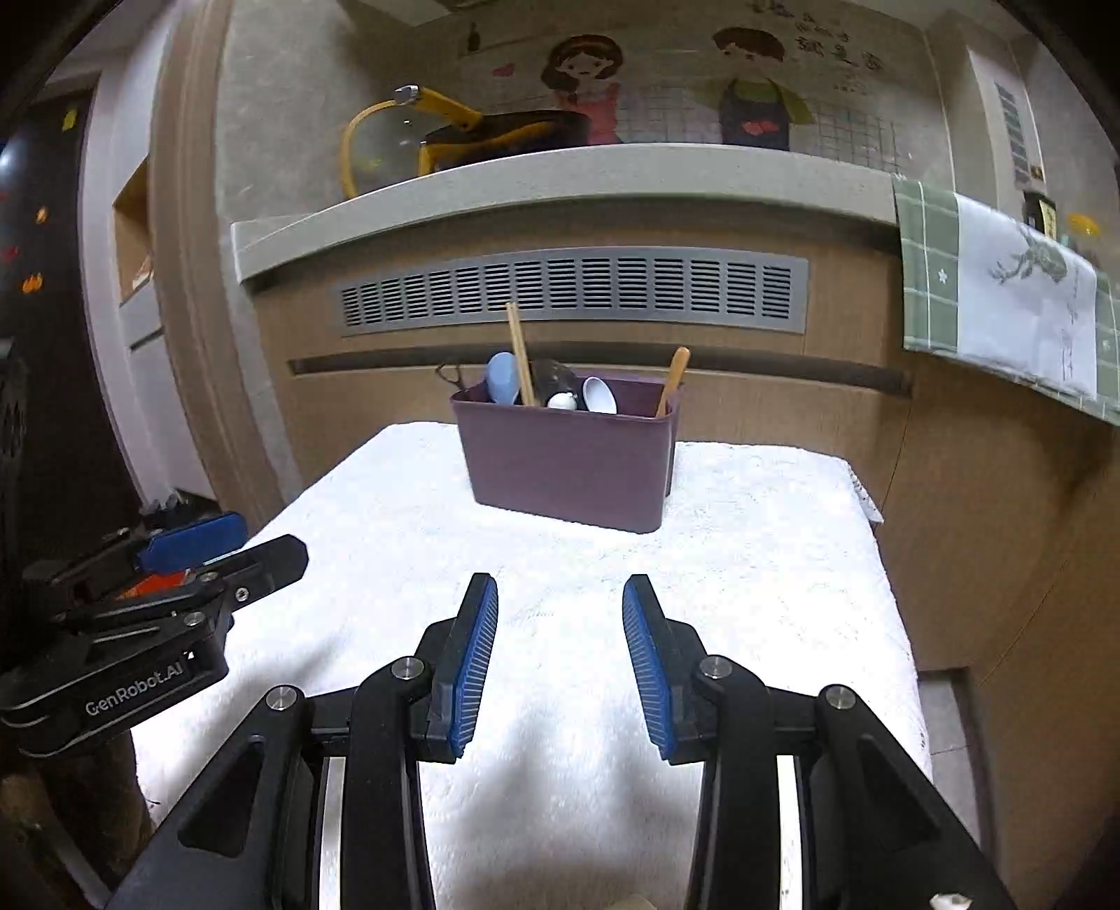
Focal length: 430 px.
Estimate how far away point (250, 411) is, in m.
0.581
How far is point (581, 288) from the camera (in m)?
0.425
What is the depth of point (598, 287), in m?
0.420
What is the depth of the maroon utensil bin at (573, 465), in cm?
35.8
